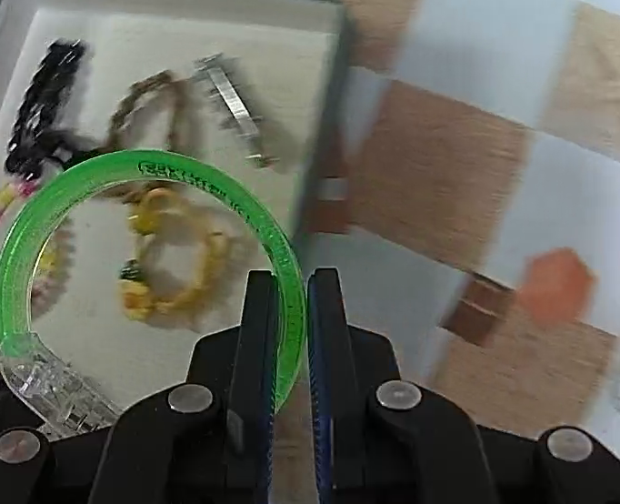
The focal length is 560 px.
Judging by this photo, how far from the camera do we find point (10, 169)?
0.902ft

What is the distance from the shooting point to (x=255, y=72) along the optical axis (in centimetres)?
24.6

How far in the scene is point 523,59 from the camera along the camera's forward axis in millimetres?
214

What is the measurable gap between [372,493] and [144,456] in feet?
0.10

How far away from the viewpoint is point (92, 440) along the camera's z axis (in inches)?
3.05

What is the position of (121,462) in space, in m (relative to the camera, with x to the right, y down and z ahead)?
(-0.024, 0.028, 0.067)

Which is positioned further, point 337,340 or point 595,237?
point 595,237

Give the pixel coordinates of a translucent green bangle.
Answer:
(30,246)

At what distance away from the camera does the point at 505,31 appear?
216 mm

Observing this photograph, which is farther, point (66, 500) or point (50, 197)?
point (50, 197)

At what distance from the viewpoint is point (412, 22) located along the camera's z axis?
0.23 metres

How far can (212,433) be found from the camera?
3.15 inches

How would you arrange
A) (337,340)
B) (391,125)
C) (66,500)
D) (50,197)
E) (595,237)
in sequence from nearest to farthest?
(66,500), (337,340), (50,197), (595,237), (391,125)

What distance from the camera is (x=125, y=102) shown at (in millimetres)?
254

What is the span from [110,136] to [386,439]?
0.23m

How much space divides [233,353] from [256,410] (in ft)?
0.06

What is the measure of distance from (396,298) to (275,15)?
133mm

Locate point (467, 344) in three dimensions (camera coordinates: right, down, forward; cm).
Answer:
(6.2, 3.8, 21.5)
